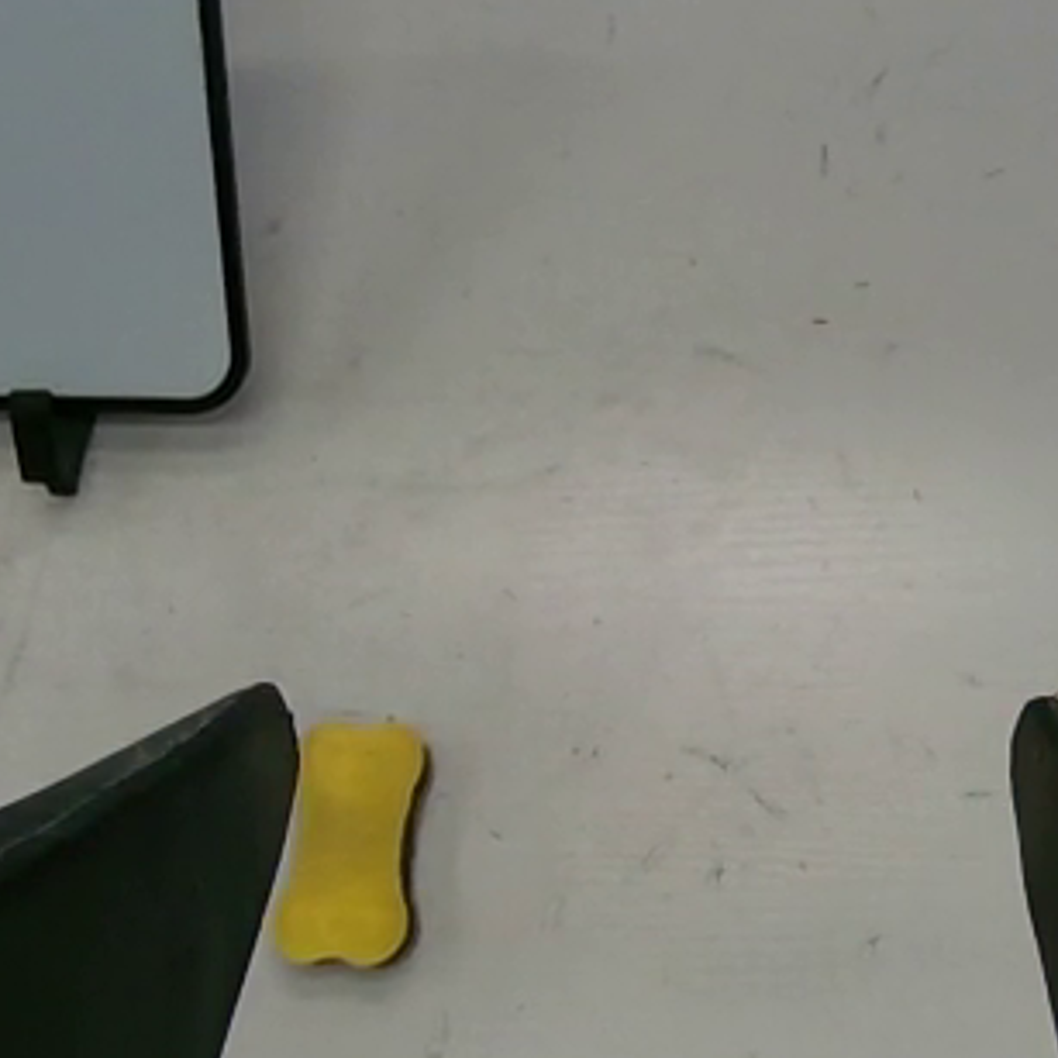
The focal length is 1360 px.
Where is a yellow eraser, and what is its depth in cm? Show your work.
Location: (346, 911)
Endpoints: (339, 960), (362, 726)
Size in pixels = √((362 - 339)² + (960 - 726)²) = 235 px
Real size ≈ 6.9 cm
Depth = focal length × real size / size in pixels = 1360 × 6.9 / 235 = 39.9 cm
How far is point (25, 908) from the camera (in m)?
0.094
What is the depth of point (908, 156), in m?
0.507
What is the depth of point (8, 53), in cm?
41.1
